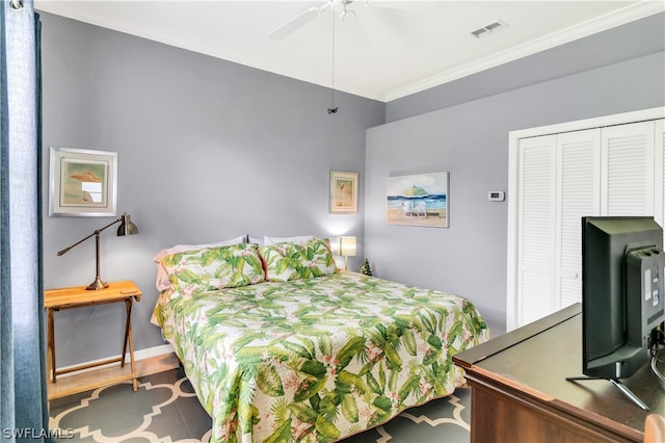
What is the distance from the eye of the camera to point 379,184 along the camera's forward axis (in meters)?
4.52

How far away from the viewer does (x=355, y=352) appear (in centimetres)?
193

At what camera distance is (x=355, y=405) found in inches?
75.2

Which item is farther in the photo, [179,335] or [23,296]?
[179,335]

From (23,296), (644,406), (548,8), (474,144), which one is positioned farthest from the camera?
(474,144)

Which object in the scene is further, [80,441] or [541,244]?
[541,244]

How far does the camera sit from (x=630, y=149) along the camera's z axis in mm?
2568

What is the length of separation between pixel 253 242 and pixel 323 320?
1761 mm

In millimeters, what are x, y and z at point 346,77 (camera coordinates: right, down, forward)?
(167, -1713, 4195)

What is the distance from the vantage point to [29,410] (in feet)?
5.80

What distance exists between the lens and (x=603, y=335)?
2.86 feet

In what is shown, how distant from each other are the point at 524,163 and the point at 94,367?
4061 mm

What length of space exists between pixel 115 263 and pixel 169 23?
209cm

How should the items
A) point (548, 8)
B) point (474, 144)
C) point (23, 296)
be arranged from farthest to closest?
point (474, 144) → point (548, 8) → point (23, 296)

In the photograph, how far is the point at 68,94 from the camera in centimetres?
276

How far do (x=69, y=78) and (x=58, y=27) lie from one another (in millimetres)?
375

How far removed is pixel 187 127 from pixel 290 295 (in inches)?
74.0

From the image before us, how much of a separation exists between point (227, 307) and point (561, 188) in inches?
111

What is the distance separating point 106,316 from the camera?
296 centimetres

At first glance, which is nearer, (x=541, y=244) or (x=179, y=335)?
(x=179, y=335)

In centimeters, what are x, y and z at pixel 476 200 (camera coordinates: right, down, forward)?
(144, -21, 352)

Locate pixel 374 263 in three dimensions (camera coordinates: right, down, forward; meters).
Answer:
(0.55, 0.55, 4.59)

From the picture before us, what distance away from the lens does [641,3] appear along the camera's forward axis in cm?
267
